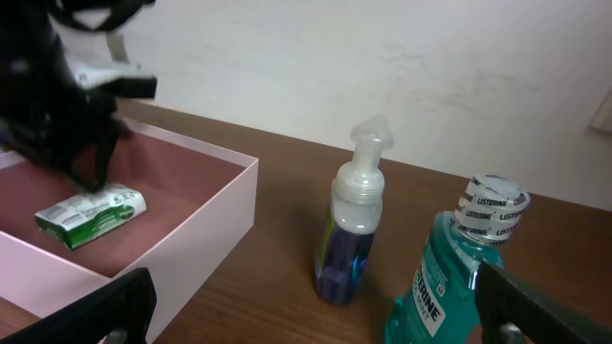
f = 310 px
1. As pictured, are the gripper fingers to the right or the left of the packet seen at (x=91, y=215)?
right
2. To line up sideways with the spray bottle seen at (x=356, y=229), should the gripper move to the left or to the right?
right
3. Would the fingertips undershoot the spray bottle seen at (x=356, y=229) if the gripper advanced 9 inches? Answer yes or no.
No
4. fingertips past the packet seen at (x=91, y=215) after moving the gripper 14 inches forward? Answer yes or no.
Yes
